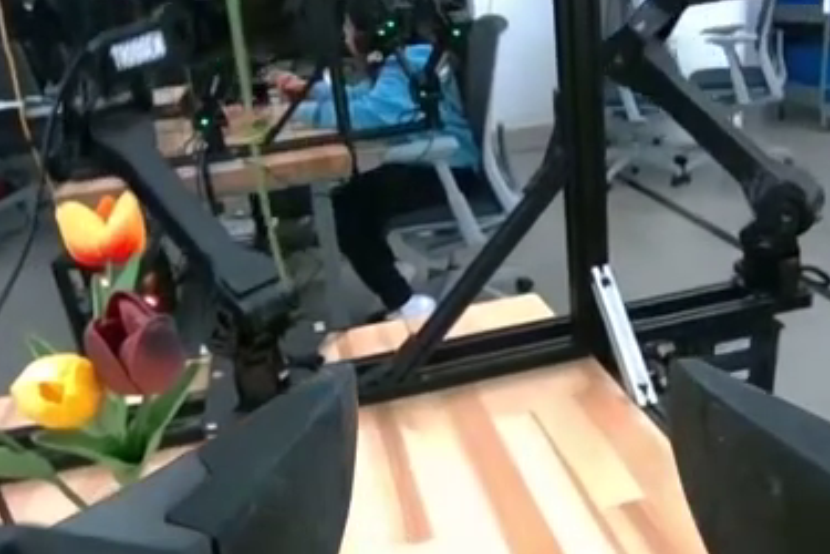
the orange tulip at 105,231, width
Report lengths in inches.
2 inches
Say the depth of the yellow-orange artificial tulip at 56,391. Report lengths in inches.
11 inches
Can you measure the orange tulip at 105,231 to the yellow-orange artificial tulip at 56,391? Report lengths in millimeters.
172 millimeters
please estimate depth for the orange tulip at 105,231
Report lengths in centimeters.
43 centimeters
